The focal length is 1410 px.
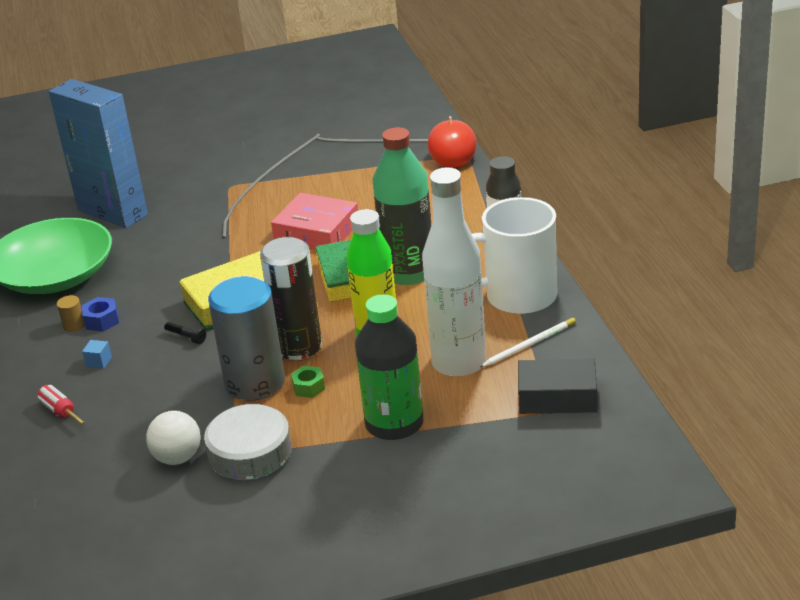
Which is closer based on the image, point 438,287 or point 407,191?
point 438,287

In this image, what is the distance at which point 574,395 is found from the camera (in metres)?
1.437

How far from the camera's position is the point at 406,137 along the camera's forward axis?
1.583 m

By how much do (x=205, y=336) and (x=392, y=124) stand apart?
0.539 m

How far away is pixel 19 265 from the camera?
176.4 cm

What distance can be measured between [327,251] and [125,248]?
0.913ft

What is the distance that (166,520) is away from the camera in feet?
4.492

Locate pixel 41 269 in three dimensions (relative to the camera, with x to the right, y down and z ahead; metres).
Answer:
(-0.447, -0.038, 1.759)

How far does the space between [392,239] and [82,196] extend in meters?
0.469

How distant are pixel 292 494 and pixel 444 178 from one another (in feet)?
1.138

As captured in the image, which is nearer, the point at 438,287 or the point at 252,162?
the point at 438,287

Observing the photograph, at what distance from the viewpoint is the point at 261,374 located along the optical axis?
149.1 cm

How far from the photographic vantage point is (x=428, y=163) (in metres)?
1.907

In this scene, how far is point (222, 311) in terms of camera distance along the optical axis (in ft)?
4.743

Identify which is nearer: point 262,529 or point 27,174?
point 262,529

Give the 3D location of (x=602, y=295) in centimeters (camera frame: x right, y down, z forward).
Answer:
(44.8, -1.0, 312.3)

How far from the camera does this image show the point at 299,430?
1.464 metres
